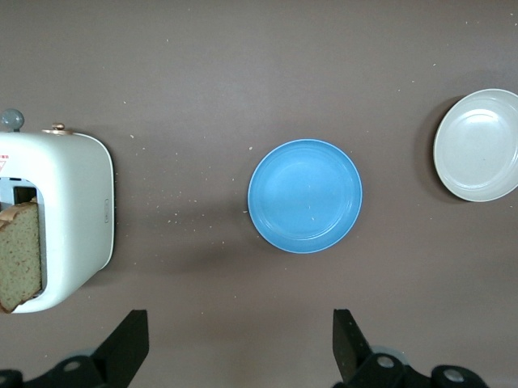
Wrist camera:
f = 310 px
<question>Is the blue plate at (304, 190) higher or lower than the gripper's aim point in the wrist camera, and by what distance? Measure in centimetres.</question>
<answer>4.1cm up</answer>
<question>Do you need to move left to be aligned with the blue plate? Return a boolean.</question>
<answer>False</answer>
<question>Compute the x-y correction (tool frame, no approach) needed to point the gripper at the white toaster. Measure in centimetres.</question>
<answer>22.9cm to the left, 8.1cm up</answer>
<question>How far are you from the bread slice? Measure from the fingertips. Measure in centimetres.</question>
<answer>About 31.5cm</answer>
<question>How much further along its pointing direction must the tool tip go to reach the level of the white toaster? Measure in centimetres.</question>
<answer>About 20.9cm</answer>
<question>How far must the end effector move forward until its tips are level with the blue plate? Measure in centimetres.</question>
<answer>About 39.2cm</answer>
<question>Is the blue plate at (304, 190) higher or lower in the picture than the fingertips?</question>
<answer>Higher</answer>
